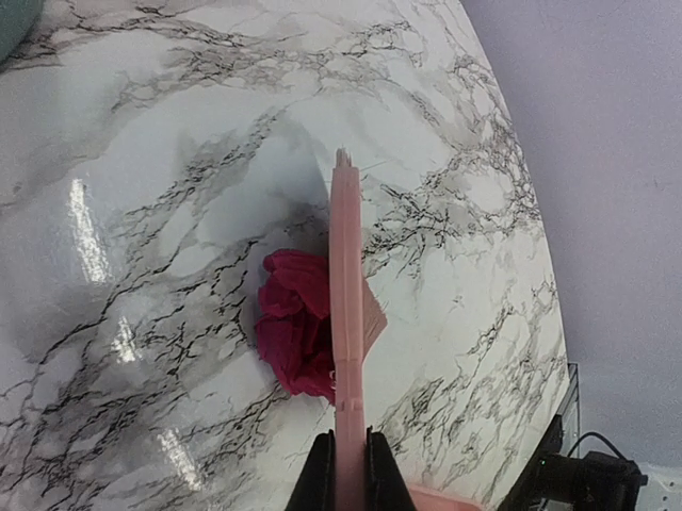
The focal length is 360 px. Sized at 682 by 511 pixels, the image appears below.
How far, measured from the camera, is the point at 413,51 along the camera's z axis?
0.301 metres

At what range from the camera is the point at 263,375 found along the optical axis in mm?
178

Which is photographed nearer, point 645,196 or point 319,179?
point 319,179

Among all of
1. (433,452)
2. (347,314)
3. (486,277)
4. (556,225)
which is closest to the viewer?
(347,314)

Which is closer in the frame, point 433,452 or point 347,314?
point 347,314

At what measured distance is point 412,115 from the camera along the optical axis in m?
0.283

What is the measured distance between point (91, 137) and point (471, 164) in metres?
0.318

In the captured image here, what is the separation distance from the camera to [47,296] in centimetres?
11.6

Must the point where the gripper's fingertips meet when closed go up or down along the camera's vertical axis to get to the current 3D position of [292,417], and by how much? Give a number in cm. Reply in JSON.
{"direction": "down", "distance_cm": 3.3}

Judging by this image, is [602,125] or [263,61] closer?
[263,61]

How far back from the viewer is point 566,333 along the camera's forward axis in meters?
0.513

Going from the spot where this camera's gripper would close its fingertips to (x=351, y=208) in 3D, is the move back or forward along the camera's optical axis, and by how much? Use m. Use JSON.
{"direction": "forward", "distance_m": 0.024}

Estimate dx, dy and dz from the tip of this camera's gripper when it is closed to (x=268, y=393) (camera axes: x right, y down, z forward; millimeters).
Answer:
(-43, 16, 84)

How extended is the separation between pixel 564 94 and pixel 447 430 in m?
0.457

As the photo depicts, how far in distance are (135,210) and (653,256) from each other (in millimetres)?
578

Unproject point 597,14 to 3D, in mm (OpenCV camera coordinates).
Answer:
(337, -335, 323)

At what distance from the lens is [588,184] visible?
423 millimetres

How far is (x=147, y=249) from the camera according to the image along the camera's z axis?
0.148 m

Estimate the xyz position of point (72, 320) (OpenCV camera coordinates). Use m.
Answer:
(-0.118, 0.025, 0.122)

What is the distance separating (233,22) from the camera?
18.5 cm

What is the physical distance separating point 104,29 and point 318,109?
0.467ft

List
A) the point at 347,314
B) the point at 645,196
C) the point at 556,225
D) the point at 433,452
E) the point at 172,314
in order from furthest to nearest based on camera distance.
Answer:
1. the point at 556,225
2. the point at 645,196
3. the point at 433,452
4. the point at 172,314
5. the point at 347,314

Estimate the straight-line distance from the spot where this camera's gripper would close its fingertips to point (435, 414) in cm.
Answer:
19.2

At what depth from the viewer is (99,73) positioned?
0.134m

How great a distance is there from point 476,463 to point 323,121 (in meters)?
0.325

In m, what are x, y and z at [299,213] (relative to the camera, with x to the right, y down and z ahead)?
(-0.027, -0.028, 0.203)

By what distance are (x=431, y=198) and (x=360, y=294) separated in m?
0.194
